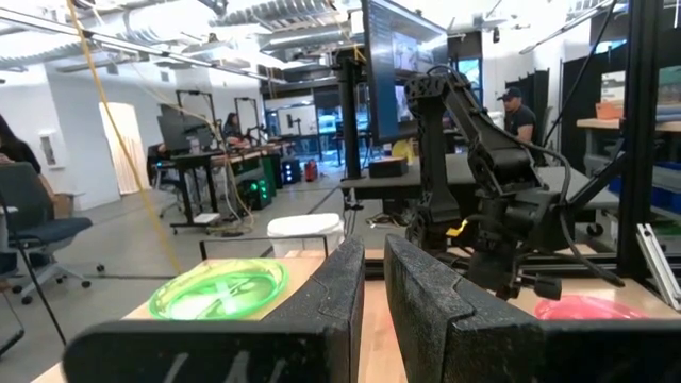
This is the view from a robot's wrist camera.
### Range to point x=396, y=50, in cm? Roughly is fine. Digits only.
108

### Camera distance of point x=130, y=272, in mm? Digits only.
3056

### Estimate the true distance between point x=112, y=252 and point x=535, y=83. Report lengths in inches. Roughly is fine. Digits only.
226

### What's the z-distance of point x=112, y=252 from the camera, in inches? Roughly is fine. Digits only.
142

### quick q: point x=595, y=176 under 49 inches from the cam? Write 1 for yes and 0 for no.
1

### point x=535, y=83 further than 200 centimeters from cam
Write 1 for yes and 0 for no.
1

